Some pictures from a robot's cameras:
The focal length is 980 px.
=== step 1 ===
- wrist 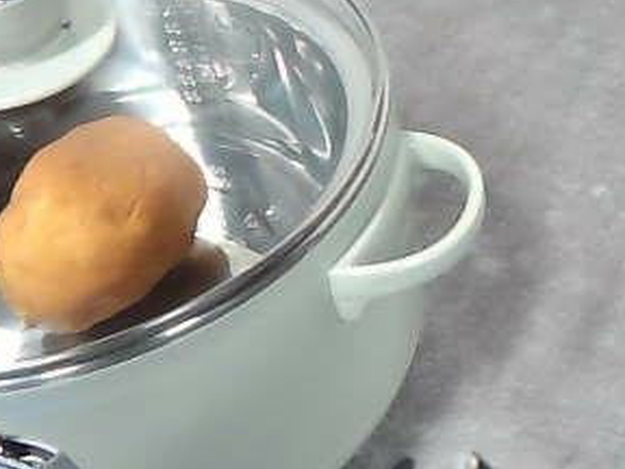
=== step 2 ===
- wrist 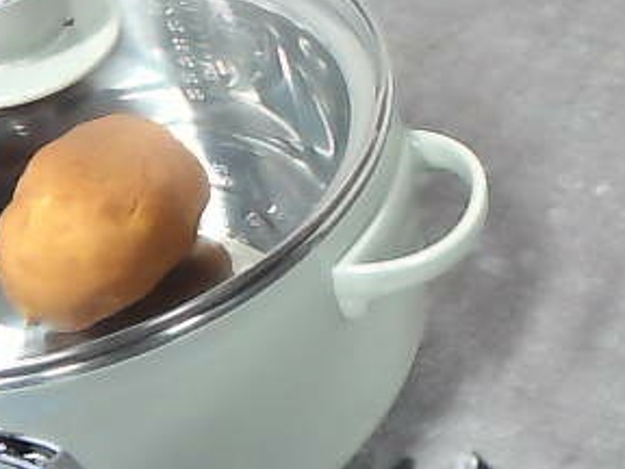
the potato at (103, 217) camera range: 364mm
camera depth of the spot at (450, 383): 413mm
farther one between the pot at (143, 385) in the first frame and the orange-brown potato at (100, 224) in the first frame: The orange-brown potato
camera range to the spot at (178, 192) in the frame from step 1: 392mm
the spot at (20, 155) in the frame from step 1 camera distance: 429mm
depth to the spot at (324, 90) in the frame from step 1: 381mm
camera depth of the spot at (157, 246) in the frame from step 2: 381mm
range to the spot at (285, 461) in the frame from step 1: 334mm
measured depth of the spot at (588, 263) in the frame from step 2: 447mm
